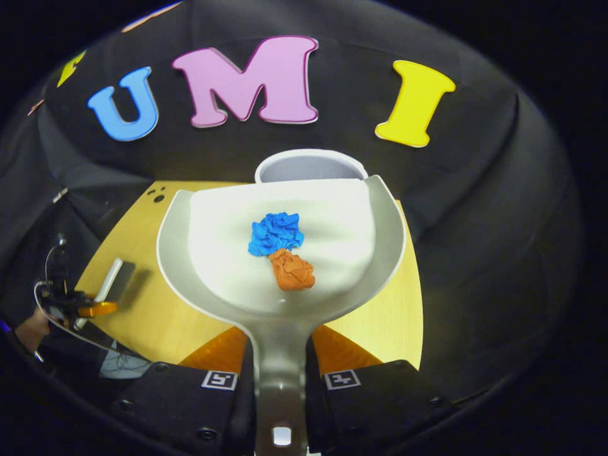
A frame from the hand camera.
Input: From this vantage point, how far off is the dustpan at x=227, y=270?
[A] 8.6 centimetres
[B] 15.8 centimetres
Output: [B] 15.8 centimetres
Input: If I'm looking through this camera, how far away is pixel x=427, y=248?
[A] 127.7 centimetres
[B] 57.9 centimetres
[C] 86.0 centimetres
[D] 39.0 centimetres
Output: [B] 57.9 centimetres
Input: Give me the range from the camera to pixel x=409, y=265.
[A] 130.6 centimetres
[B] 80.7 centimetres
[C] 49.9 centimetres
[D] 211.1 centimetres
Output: [C] 49.9 centimetres
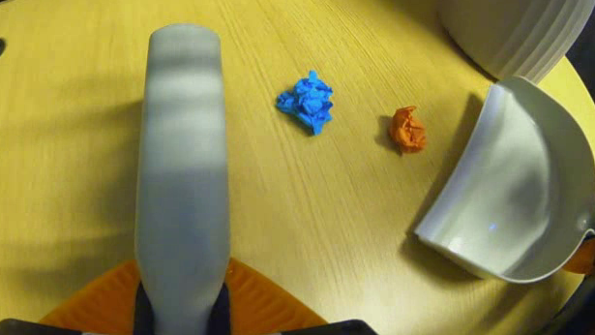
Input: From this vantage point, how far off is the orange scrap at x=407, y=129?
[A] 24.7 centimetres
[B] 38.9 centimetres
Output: [A] 24.7 centimetres
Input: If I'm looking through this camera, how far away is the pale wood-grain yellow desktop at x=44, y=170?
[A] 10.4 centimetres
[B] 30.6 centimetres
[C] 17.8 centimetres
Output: [C] 17.8 centimetres
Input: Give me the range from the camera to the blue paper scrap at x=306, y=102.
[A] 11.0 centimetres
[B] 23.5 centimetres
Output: [B] 23.5 centimetres
